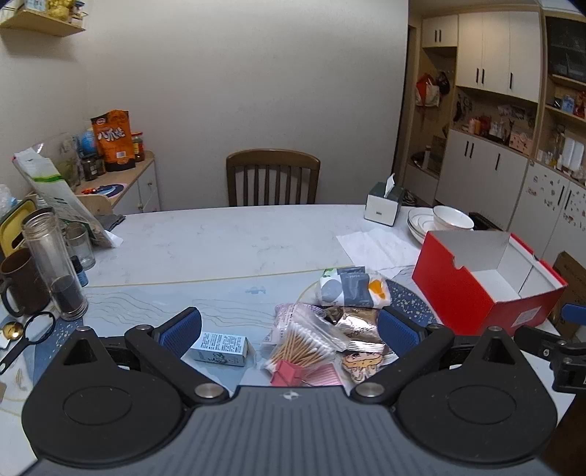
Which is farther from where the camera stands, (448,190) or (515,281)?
(448,190)

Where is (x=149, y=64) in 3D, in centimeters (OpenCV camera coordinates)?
(-63.6, -81.2, 92.4)

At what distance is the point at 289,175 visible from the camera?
1341 mm

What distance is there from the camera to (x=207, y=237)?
603 mm

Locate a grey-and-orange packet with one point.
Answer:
(353, 289)

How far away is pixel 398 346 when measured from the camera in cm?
10.9

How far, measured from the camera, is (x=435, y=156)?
259.2cm

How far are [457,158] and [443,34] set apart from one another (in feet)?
4.624

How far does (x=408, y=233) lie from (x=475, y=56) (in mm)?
2397

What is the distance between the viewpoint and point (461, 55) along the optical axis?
1791mm

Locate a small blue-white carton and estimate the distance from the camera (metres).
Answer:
(222, 349), 0.320 metres

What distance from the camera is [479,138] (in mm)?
1903

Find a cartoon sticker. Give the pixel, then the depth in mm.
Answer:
(361, 364), 309 mm

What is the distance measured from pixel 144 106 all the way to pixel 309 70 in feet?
2.606

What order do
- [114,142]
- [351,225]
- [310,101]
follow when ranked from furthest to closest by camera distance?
[310,101]
[114,142]
[351,225]

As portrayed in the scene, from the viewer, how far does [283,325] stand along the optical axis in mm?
347

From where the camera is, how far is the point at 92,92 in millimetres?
895

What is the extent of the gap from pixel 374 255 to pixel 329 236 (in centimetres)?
11.8

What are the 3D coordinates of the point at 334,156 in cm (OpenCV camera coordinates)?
(23.4, -46.3, 138.3)

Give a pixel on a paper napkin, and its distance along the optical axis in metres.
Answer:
(377, 245), 0.609 metres

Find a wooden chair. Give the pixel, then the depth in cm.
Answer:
[273, 158], 127.7 cm

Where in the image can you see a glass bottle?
(55, 264)

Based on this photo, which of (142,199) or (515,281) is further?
(142,199)
